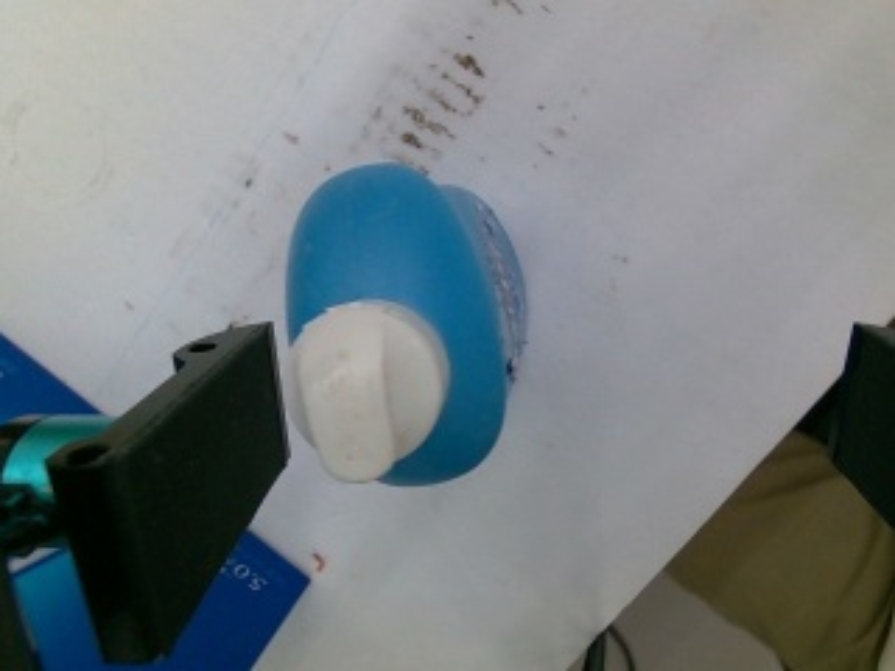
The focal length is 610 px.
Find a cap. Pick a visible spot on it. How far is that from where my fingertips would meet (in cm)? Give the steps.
Where the fingertips would meet: at (558, 370), depth: about 11.2 cm
Cap: at (367, 392), depth: about 11.2 cm
Ahead = object depth - fingertip depth = 11.2 - 11.2 = 0.0 cm
Right of the fingertips: about -3.5 cm
Down from the fingertips: about 0.4 cm
Total distance = sqrt(ahead^2 + right^2 + down^2) = sqrt(0.0^2 + (-3.5)^2 + 0.4^2) = 3.5 cm
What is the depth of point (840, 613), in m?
0.422
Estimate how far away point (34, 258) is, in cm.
31.9
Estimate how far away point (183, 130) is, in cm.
30.4
